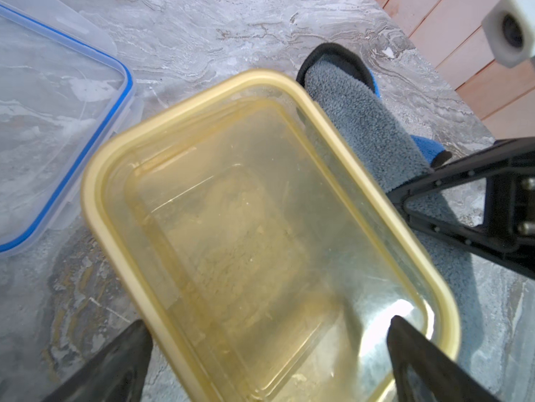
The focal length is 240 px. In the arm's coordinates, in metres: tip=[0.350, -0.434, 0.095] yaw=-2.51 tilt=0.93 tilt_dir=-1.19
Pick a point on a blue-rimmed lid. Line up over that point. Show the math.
Blue-rimmed lid: at (31, 94)
Where the gripper would land: (233, 319)
Error right in the picture ~ -0.152 m
Error up in the picture ~ 0.135 m
Picture right, in the arm's axes = (cos(yaw), sin(yaw)) = (cos(-2.51), sin(-2.51)) = (-0.807, -0.590)
Picture up, in the arm's axes = (-sin(yaw), cos(yaw)) = (0.590, -0.807)
Move = error right * picture right + error up * picture up = -0.152 * (-0.807, -0.590) + 0.135 * (0.590, -0.807) = (0.202, -0.019) m
Goal = tip + move = (0.350, -0.434) + (0.202, -0.019) = (0.552, -0.453) m
Distance to move = sqrt(0.202**2 + (-0.019)**2) = 0.203 m
Already lined up (within 0.02 m)? 0.203 >= 0.02, so no
